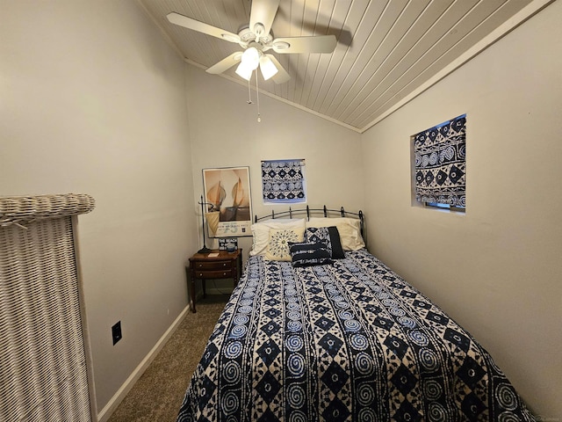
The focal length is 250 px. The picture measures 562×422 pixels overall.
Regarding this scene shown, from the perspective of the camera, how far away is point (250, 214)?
3385mm

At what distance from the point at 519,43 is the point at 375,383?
5.76 feet

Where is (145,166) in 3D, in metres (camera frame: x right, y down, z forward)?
(-1.19, -0.39, 2.16)

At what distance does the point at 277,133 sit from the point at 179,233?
1780mm

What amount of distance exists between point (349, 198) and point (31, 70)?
10.2 ft

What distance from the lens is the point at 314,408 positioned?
120 cm

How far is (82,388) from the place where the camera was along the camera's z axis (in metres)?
1.00

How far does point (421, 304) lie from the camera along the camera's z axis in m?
1.62

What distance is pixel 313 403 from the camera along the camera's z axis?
3.93ft

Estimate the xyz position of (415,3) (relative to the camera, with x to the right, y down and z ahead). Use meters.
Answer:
(0.68, -1.05, 1.25)

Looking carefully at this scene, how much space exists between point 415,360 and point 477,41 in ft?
5.66

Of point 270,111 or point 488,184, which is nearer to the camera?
point 488,184

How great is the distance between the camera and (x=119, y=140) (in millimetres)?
1834

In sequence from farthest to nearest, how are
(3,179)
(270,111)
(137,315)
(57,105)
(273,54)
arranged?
(270,111)
(273,54)
(137,315)
(57,105)
(3,179)

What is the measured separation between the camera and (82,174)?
4.81ft

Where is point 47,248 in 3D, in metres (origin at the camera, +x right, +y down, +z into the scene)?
(-0.85, 0.14, 0.90)

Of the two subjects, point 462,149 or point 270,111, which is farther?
point 270,111

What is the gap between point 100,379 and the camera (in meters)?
1.54

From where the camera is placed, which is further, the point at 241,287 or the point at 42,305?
the point at 241,287

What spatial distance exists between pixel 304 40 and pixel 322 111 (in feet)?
5.62

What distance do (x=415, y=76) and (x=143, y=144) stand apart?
227 centimetres

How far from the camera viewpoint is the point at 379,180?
2883 millimetres

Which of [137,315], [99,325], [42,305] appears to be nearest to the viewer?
[42,305]
